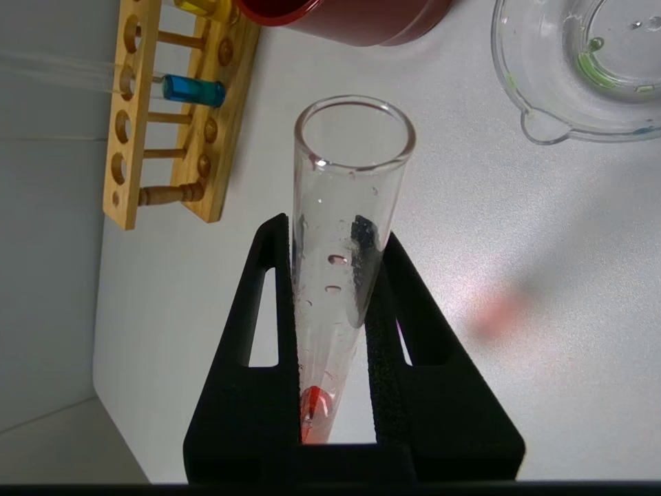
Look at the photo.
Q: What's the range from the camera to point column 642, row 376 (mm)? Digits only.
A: 198
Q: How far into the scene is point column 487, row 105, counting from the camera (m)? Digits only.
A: 0.222
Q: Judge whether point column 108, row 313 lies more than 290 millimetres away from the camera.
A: yes
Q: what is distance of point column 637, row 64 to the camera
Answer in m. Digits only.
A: 0.183
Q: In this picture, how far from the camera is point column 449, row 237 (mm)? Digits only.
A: 244
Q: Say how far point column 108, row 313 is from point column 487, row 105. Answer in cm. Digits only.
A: 53.5
